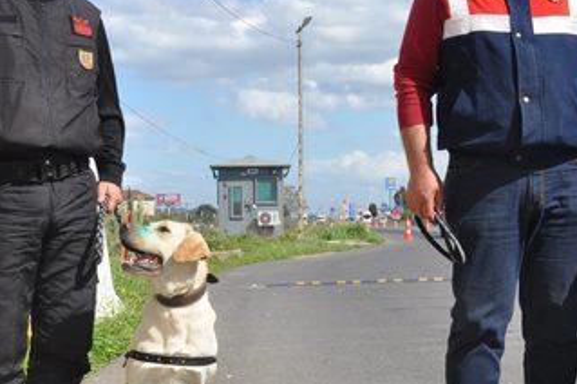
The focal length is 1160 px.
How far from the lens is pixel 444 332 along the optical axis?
10.2 metres

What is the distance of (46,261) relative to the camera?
4.45 metres

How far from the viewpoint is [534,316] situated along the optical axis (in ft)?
15.0

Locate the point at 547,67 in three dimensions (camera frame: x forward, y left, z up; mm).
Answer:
(4416, -998, 479)

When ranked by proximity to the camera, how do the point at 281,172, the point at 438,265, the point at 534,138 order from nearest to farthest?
the point at 534,138
the point at 438,265
the point at 281,172

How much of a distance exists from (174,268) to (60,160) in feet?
1.92

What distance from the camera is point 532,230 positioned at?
4515 millimetres

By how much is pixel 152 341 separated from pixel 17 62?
114 cm

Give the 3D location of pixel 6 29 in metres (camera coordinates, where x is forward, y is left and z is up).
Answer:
(4.37, 1.03, 0.60)

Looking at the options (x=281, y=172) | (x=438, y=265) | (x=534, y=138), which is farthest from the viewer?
(x=281, y=172)

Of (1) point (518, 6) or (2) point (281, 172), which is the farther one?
(2) point (281, 172)

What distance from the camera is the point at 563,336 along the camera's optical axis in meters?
4.54

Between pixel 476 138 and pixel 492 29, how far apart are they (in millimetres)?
423

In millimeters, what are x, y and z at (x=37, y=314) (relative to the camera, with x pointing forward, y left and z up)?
(4493, 945, -460)

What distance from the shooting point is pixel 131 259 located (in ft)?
14.6

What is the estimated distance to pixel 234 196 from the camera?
55658 millimetres

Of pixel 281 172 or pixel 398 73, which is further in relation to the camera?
pixel 281 172

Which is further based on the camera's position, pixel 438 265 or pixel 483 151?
pixel 438 265

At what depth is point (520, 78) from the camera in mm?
4383

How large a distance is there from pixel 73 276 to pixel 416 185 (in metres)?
1.36

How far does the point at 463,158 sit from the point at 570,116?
17.6 inches

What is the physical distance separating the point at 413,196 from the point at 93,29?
4.65 ft

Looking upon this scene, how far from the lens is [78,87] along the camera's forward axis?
4.51 metres
